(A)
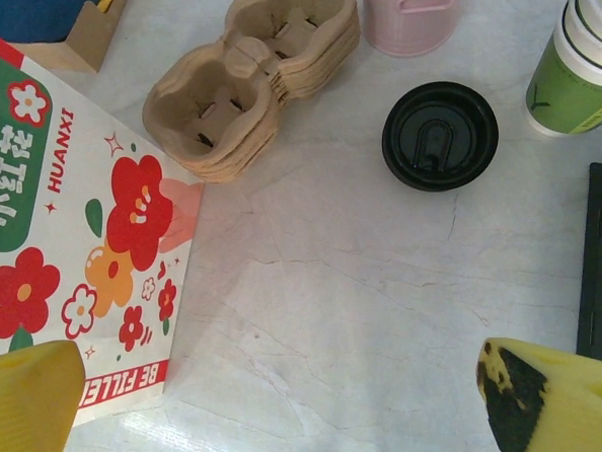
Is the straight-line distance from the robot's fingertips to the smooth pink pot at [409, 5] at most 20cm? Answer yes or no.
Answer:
No.
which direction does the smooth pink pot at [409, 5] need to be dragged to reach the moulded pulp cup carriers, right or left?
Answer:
Left.
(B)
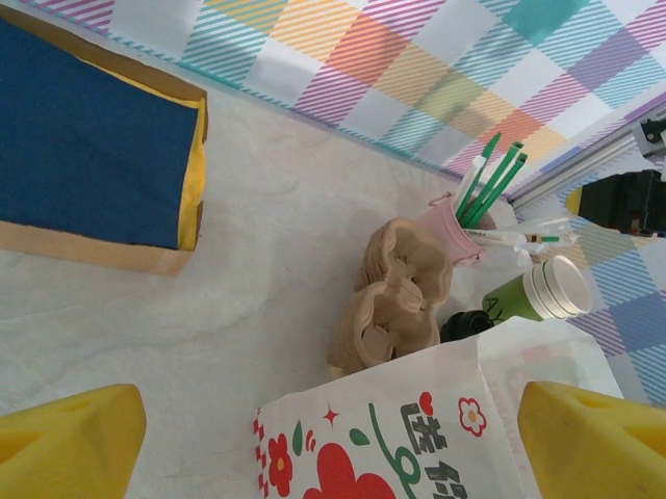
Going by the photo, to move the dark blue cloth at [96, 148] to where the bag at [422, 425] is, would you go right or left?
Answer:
Right.
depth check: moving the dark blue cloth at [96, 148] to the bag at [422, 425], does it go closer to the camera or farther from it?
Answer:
Closer.
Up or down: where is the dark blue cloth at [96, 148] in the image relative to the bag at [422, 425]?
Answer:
Up.
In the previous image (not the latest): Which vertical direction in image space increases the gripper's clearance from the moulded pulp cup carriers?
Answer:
Down.
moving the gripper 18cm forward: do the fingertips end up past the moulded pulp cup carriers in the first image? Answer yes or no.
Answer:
No.
